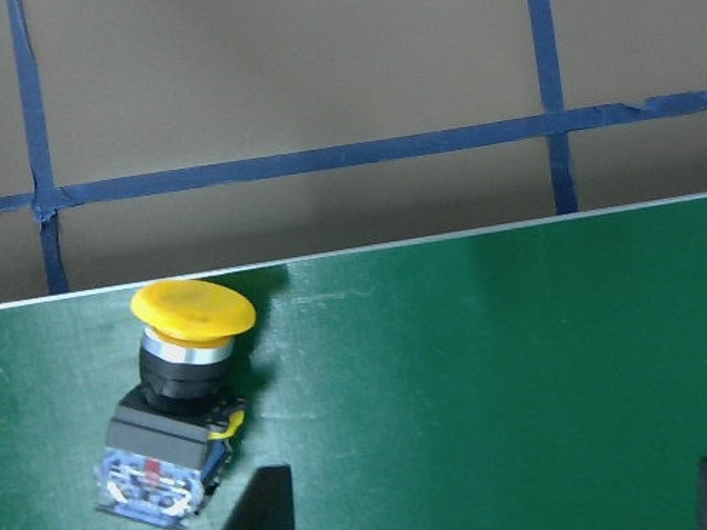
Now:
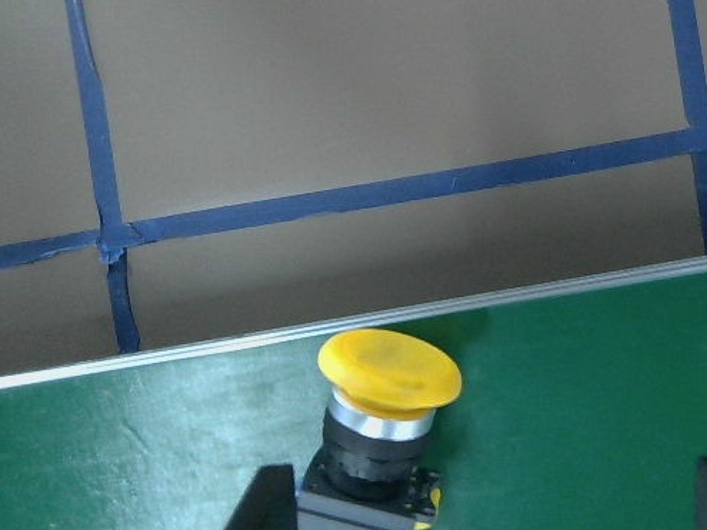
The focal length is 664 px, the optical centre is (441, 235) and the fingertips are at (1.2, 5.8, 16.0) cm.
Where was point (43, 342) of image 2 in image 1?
out of view
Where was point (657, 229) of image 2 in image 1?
[516, 200]
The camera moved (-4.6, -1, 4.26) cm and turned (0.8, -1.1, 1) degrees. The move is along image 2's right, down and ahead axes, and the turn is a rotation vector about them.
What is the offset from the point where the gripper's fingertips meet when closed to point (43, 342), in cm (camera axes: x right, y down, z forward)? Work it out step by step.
In image 1: out of view, so can't triangulate
Estimated depth ≈ 28.1 cm
Right of the camera = (x − centre x) × depth / focal length = (43 − 441) × 28.1 / 664 = -16.8 cm
Down from the camera = (y − centre y) × depth / focal length = (342 − 235) × 28.1 / 664 = 4.5 cm
Offset = (right, down, depth) − fingertips = (-16.8, 4.5, 28.1) − (1.2, 5.8, 16.0) = (-18.0, -1.3, 12.1) cm
Between the fingers? no
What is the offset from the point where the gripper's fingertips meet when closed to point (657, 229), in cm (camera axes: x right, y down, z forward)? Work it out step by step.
In image 1: (516, 200)
Lens distortion: small
Without the rotation = (516, 200) rotated by (-0.8, 1.1, -1) degrees = (528, 208)
Parallax in x = 528 − 657 = -129 px
Pixels from centre = 528 − 441 = 87 px
Depth = (focal length × move right − pixels from centre × move ahead) / parallax = (664 × (-4.6) − 87 × 4.26) / (-129) = (-3054.4 − 370.62) / (-129) = -3425.02 / (-129) = 26.6 cm
Right of the camera = (x − centre x) × depth / focal length = (657 − 441) × 26.6 / 664 = 8.7 cm
Down from the camera = (y − centre y) × depth / focal length = (229 − 235) × 26.6 / 664 = -0.2 cm
Offset = (right, down, depth) − fingertips = (8.7, -0.2, 26.6) − (1.2, 5.8, 16.0) = (7.5, -6.0, 10.6) cm
Between the fingers? no
